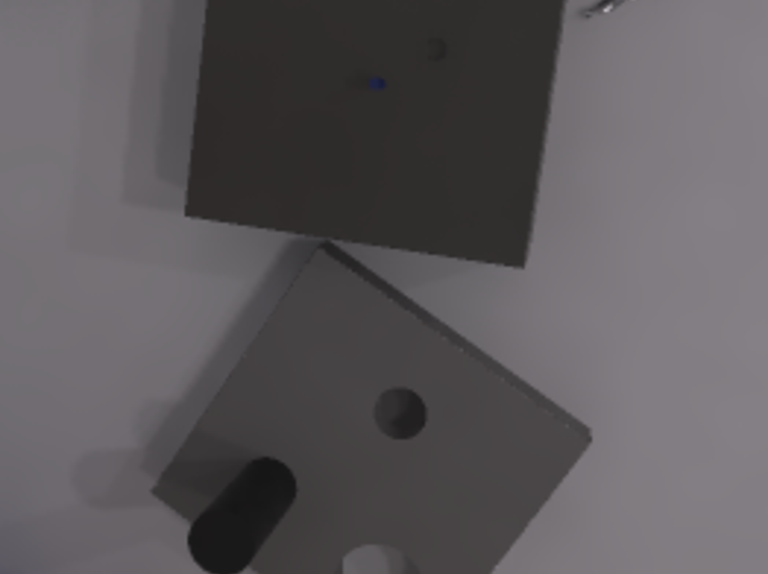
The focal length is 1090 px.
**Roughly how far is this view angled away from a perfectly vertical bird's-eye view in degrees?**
14

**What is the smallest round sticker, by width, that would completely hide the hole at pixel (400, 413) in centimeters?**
2

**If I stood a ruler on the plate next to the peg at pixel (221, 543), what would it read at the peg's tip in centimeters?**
6

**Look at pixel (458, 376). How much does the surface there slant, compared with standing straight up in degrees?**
90

